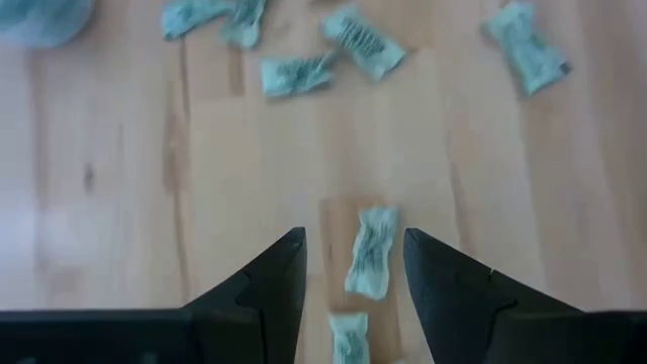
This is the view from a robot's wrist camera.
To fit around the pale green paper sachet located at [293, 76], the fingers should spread 0.9 inches.
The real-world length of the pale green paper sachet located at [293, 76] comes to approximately 1.8 inches.
